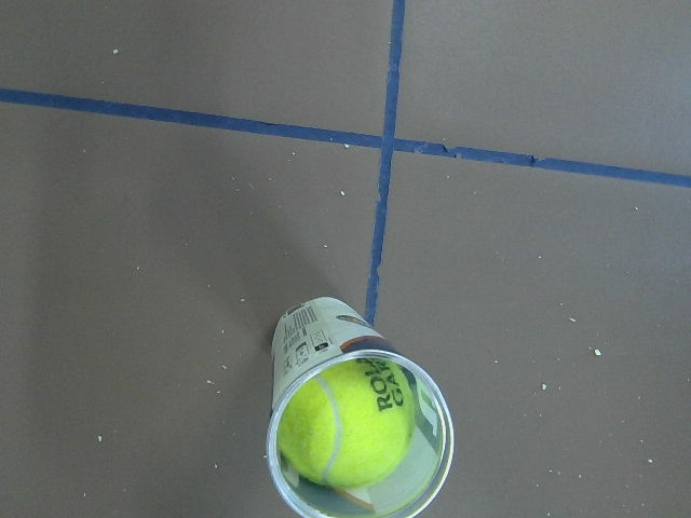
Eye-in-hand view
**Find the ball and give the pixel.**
(342, 422)

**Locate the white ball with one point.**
I don't see any white ball in this image.

